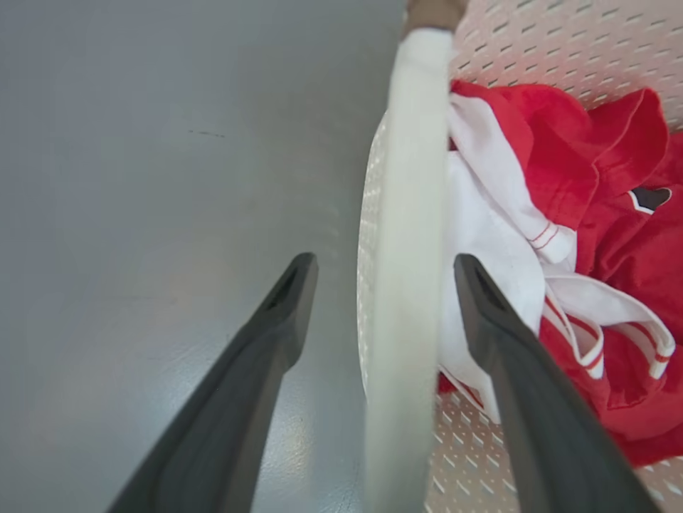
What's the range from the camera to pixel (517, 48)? 127 millimetres
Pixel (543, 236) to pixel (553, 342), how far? 44 millimetres
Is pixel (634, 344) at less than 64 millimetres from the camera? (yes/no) no
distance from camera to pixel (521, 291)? 131 millimetres
